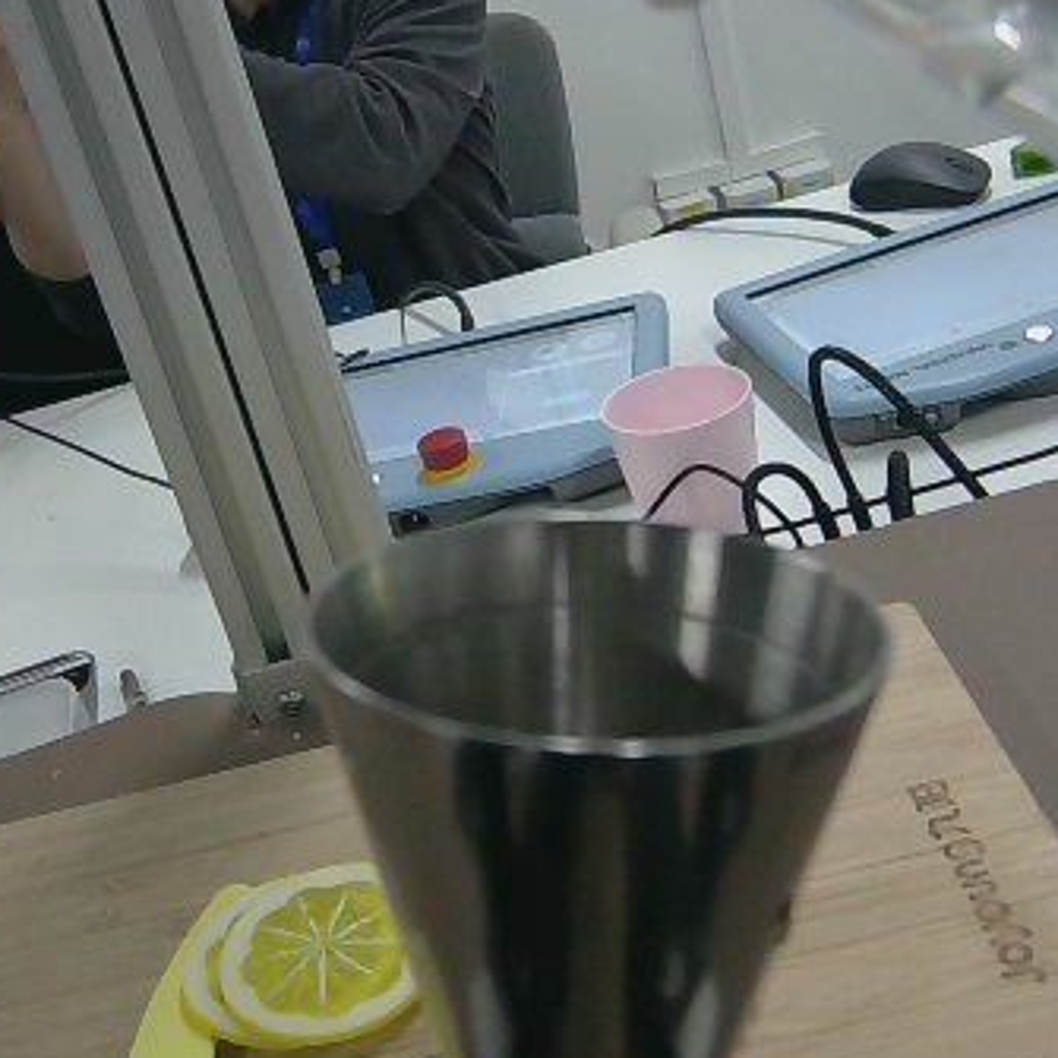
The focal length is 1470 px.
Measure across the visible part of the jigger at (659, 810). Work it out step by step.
Physical size ≈ 3.3 cm
Edges: (361, 810), (832, 810)
Size in the image = 832 - 361 = 471 px
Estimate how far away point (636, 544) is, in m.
0.13
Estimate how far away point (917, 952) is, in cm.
33.9
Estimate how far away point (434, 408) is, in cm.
93.4
